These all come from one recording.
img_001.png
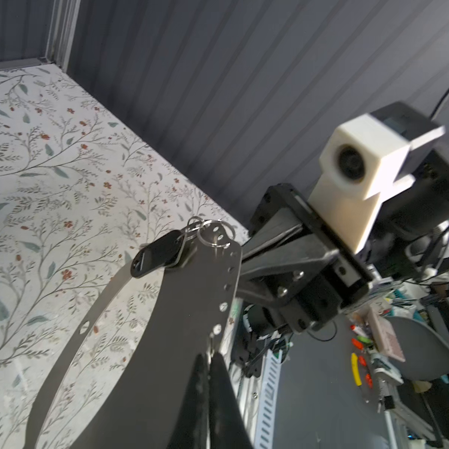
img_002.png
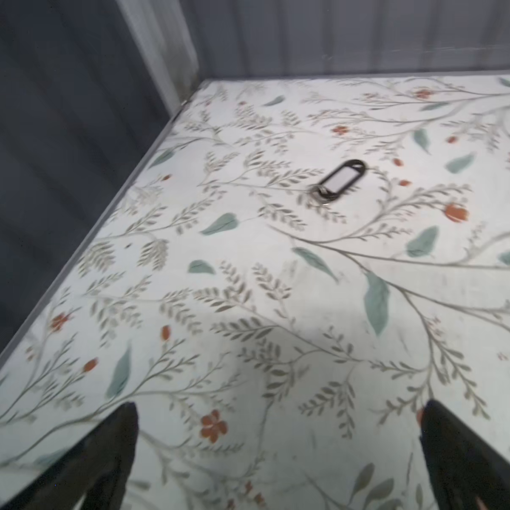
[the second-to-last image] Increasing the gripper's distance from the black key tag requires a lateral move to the right.
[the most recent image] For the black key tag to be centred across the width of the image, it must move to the left.
